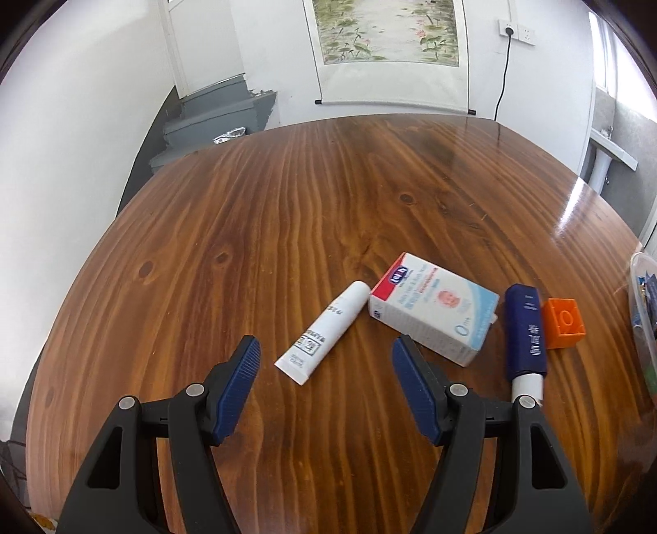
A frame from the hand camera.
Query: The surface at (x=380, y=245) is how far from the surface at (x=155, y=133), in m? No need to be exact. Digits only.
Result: 1.85
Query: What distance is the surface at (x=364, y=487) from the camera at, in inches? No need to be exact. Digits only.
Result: 4
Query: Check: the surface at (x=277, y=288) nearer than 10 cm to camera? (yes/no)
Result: No
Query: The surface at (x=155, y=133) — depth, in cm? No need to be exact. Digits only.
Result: 125
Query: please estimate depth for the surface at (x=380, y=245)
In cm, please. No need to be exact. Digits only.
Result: 21
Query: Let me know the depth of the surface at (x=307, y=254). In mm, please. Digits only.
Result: 216
